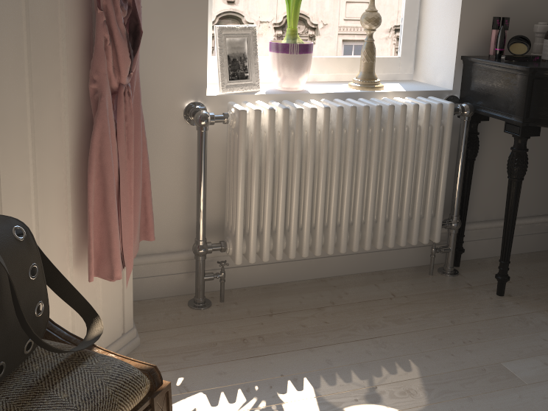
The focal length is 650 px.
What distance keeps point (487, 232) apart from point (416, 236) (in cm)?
48

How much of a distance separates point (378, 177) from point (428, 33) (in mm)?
674

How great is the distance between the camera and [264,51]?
2.38m

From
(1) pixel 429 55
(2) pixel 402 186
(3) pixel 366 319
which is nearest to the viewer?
(3) pixel 366 319

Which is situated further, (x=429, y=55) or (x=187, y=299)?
(x=429, y=55)

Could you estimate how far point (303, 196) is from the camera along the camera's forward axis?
7.21 feet

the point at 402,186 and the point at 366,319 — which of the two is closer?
the point at 366,319

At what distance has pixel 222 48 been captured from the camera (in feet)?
6.90

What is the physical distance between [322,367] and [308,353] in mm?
75

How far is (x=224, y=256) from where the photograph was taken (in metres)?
2.29

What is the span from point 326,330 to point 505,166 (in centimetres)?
107

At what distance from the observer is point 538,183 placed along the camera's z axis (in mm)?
2717

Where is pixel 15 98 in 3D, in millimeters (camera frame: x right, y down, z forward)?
(-551, -228, 1355)

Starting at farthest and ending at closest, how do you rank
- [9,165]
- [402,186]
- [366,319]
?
1. [402,186]
2. [366,319]
3. [9,165]

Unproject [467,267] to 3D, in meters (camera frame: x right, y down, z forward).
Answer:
(0.76, 0.24, 2.62)

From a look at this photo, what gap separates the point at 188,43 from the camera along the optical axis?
2016 mm

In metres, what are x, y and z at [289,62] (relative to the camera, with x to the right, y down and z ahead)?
(0.05, -0.49, 2.20)

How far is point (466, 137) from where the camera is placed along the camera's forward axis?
2380mm

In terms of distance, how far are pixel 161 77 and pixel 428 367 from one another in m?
1.18

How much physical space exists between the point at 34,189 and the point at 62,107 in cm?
20

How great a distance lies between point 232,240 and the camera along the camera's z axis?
7.08 feet

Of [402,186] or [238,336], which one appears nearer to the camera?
[238,336]

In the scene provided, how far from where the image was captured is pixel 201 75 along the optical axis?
207 centimetres
